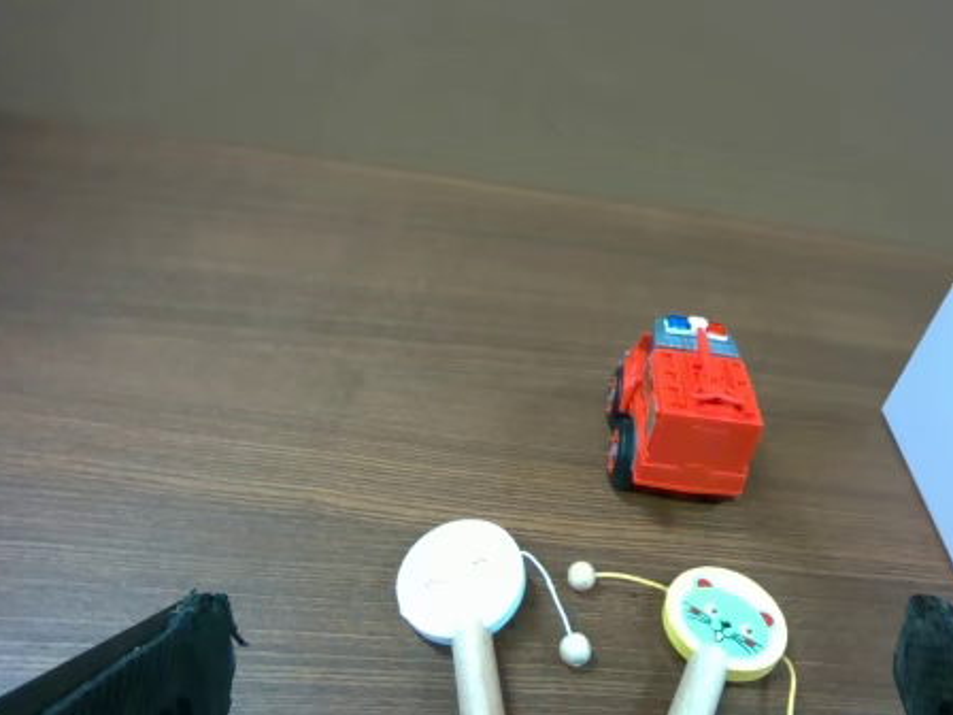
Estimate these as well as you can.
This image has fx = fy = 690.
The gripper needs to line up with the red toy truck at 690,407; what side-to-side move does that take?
right by 5.1 cm
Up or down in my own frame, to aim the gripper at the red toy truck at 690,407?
down
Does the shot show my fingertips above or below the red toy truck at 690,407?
below
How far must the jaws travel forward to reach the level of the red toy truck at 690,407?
18.7 cm
